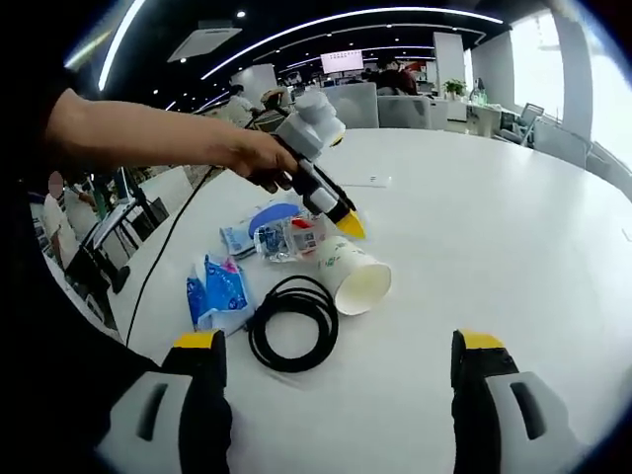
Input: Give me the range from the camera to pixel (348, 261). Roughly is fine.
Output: That's 22 cm.
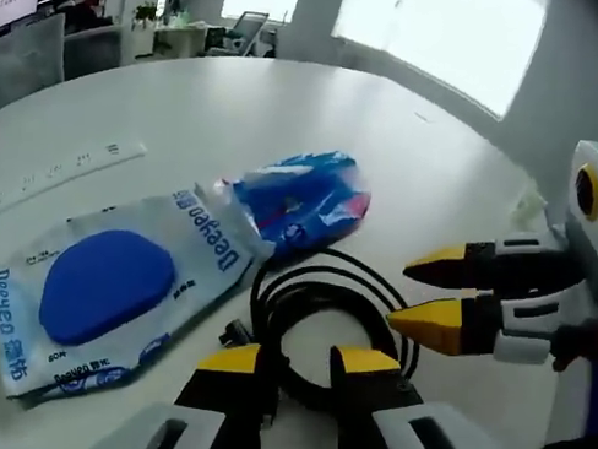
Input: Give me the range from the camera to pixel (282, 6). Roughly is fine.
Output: That's 245 cm.
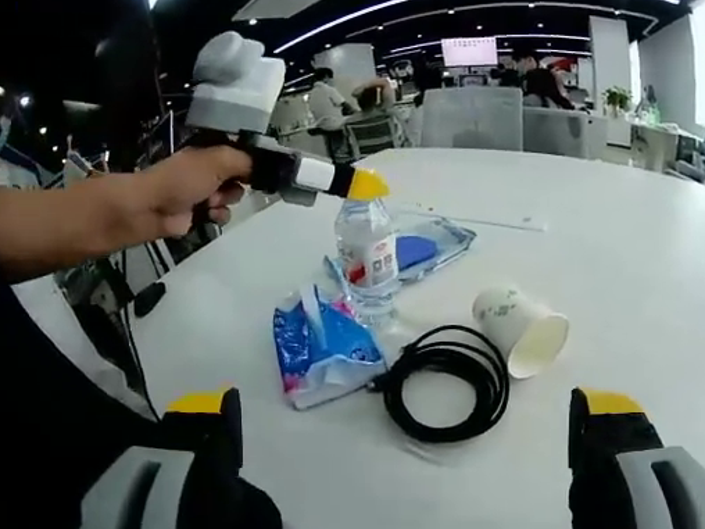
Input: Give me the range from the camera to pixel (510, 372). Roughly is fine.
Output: That's 22 cm.
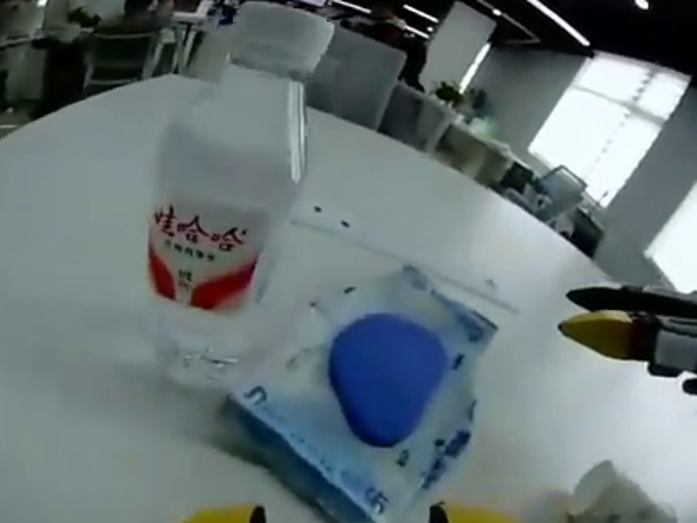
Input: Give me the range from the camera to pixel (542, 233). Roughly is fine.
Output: That's 66 cm.
